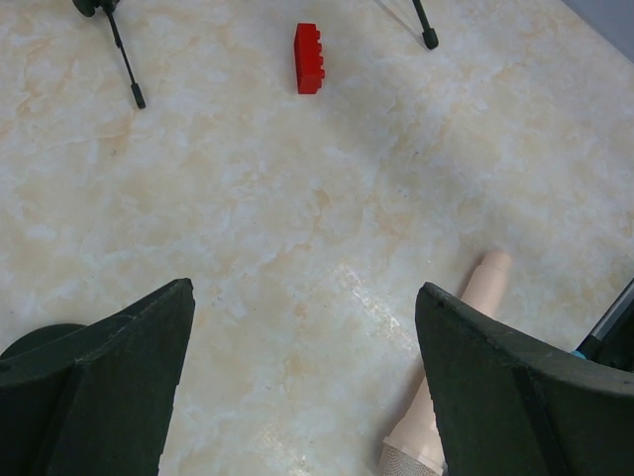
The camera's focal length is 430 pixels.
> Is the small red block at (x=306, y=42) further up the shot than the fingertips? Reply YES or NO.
YES
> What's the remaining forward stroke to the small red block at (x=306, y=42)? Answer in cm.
35.2
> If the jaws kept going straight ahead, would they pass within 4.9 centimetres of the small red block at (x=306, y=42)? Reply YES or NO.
NO
